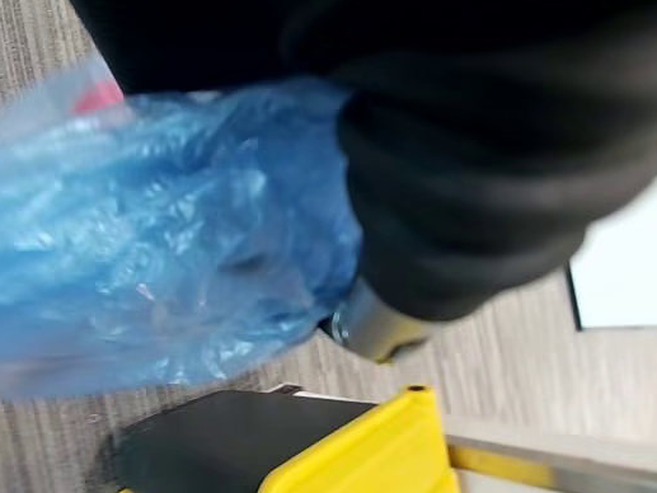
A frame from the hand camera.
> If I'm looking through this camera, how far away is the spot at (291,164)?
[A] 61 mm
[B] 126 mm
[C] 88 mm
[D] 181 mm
[C]
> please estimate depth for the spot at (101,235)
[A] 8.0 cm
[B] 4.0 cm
[A]
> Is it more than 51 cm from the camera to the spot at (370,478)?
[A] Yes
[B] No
[B]
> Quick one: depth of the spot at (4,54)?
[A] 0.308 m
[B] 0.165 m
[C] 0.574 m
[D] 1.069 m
[C]
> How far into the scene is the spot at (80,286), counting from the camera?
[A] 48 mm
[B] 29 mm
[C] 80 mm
[C]
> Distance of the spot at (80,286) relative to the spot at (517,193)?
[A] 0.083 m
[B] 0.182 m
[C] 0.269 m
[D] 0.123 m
[A]
